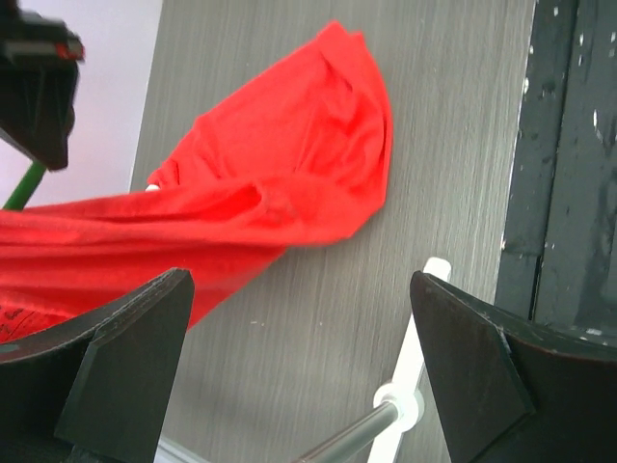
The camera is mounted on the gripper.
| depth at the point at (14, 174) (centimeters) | 61 |
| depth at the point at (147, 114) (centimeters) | 78 |
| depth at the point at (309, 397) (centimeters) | 54 |
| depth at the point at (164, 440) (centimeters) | 67 |
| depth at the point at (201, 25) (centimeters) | 73 |
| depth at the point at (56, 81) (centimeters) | 24 |
